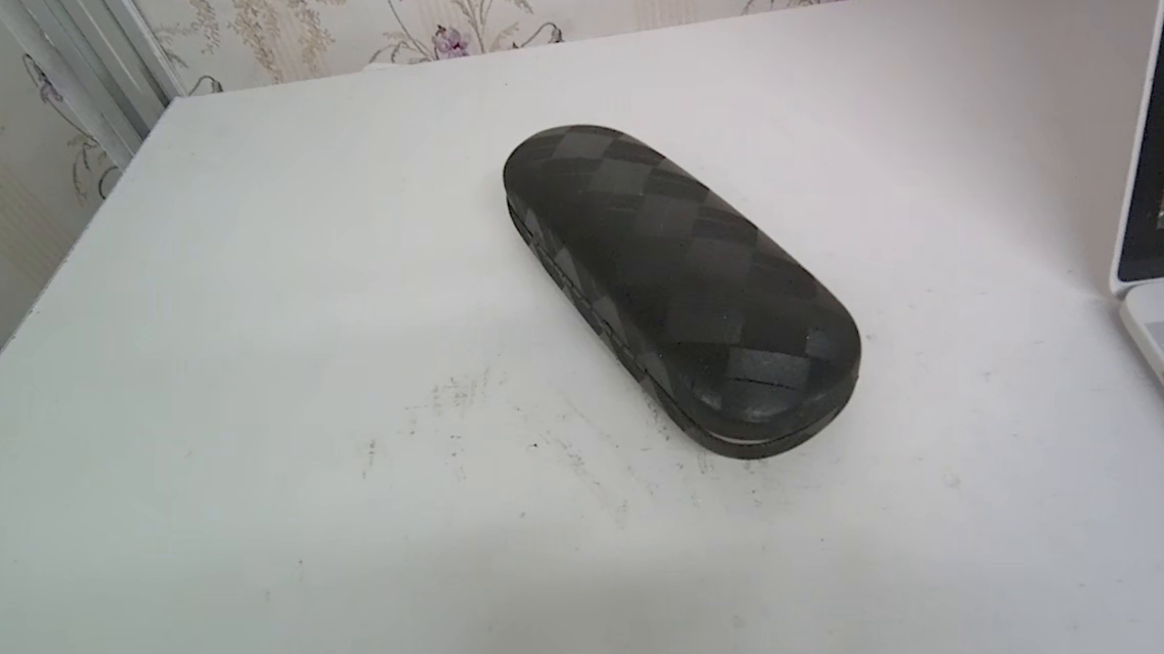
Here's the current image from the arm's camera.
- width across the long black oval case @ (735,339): 0.059 meters.
